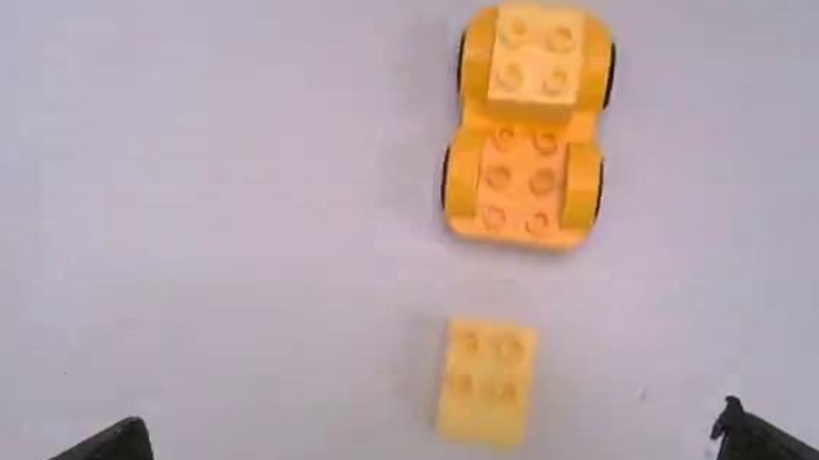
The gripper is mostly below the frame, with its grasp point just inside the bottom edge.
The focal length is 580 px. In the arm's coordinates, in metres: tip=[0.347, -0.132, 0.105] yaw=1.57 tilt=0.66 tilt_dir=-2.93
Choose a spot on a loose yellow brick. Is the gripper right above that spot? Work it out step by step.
Loose yellow brick: pixel (484, 383)
Spot straight below the gripper: (489, 393)
Gap right in the picture ~ -0.002 m
Gap up in the picture ~ 0.003 m
Picture right, in the arm's axes = (cos(yaw), sin(yaw)) = (cos(1.57), sin(1.57)) = (0.001, 1.000)
Picture up, in the arm's axes = (-sin(yaw), cos(yaw)) = (-1.000, 0.001)
Move = gap right * picture right + gap up * picture up = -0.002 * (0.001, 1.000) + 0.003 * (-1.000, 0.001) = (-0.003, -0.002) m
Goal = tip + move = (0.347, -0.132) + (-0.003, -0.002) = (0.344, -0.134) m
Distance to move = sqrt((-0.003)**2 + (-0.002)**2) = 0.004 m
Lined up (within 0.02 m)? 0.004 < 0.02, so yes
